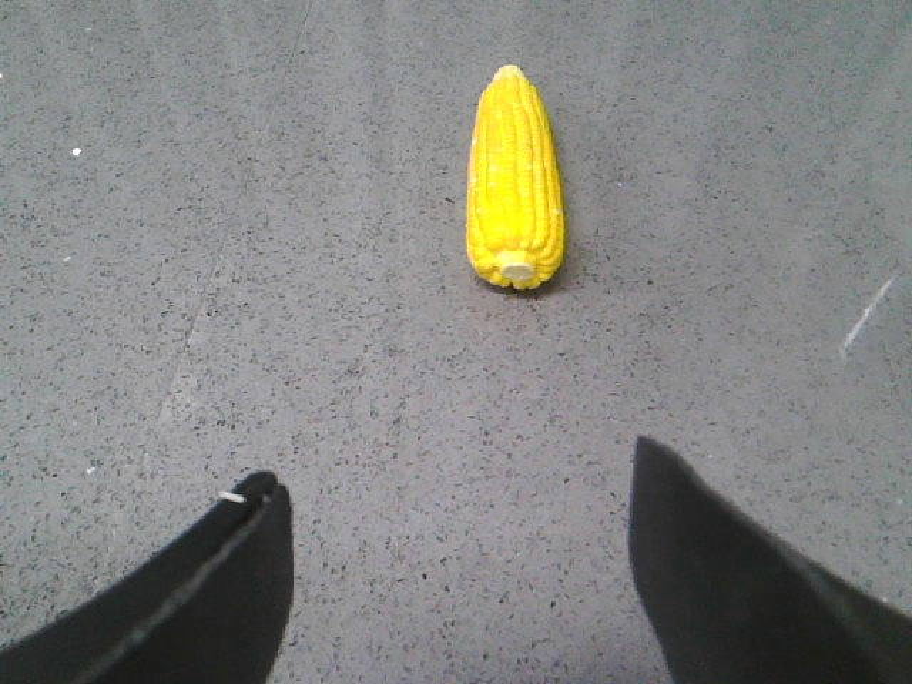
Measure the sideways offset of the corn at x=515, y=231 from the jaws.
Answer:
Something like 2.7 cm right.
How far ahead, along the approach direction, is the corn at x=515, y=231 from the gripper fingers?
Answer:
That'd be 24.3 cm.
